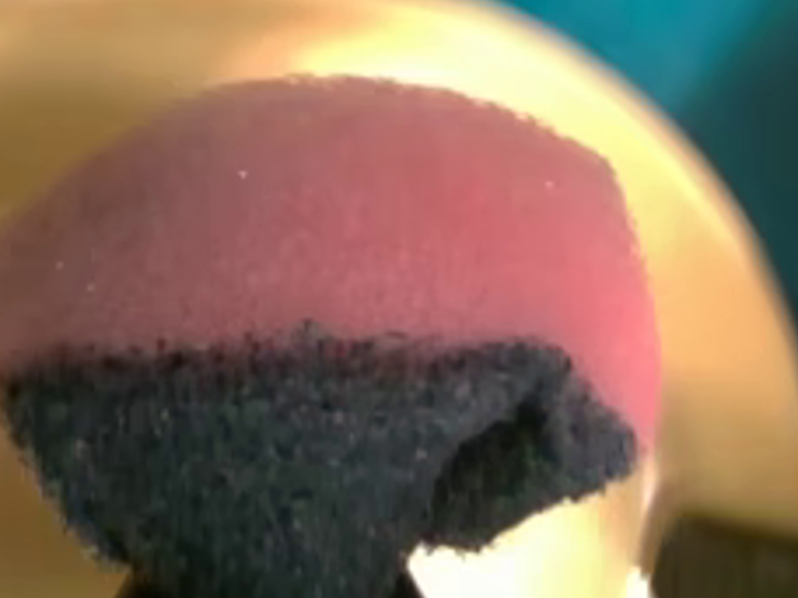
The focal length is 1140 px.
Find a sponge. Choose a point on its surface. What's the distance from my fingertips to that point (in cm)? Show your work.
Where the fingertips would meet: at (255, 544), depth ≈ 9.5 cm
Sponge: at (313, 333), depth ≈ 7.0 cm
Forward = object depth − fingertip depth = 7.0 − 9.5 = -2.5 cm
Right of the fingertips ≈ 0.4 cm
Down from the fingertips ≈ -2.2 cm
Distance = √(forward² + right² + down²) = √((-2.5)² + 0.4² + (-2.2)²) = 3.4 cm
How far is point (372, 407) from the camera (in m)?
0.069
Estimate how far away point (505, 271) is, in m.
0.075
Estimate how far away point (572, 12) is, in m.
0.141
